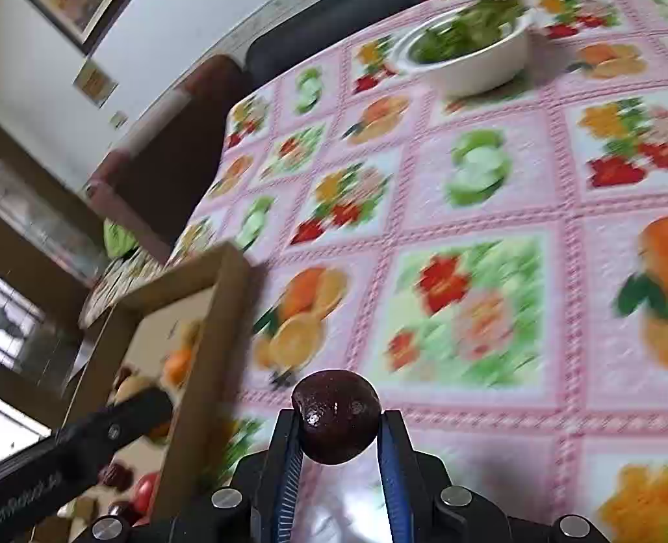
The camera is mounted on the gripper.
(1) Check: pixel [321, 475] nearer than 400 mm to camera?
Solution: Yes.
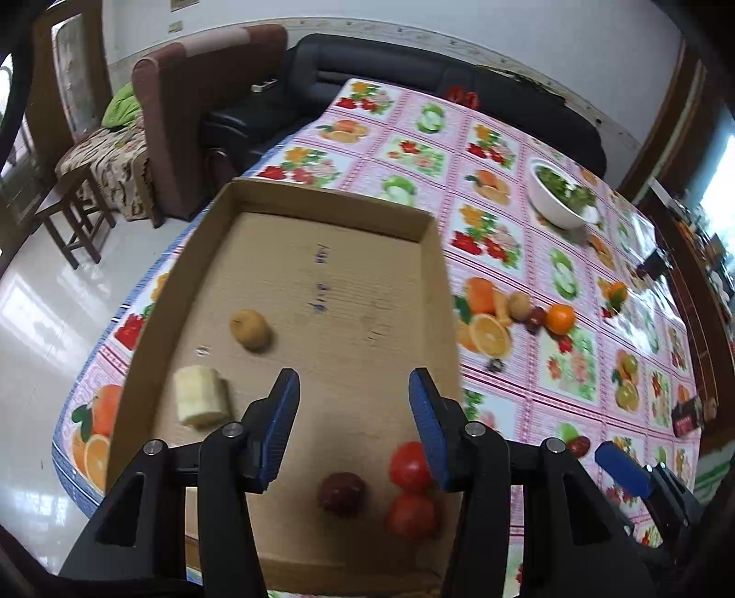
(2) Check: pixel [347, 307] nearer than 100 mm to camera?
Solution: No.
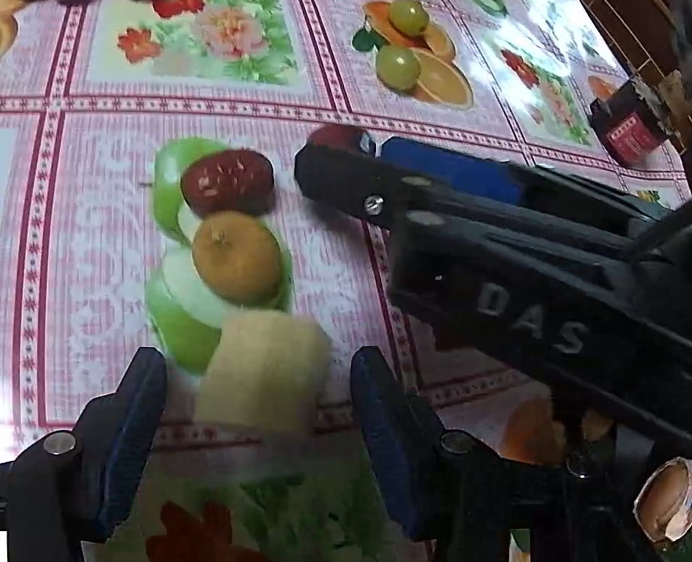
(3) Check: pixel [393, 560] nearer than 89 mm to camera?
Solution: No.
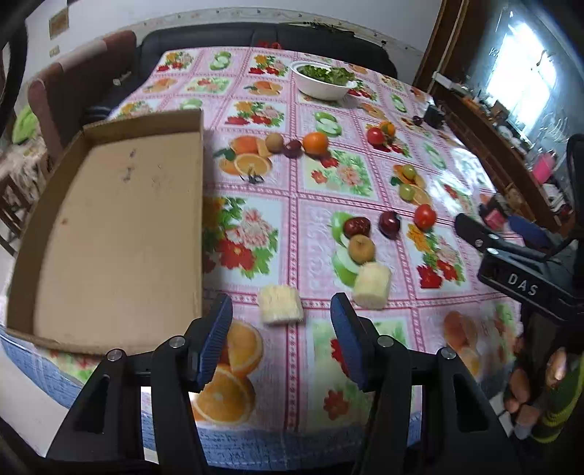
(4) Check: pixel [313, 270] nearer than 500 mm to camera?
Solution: Yes.
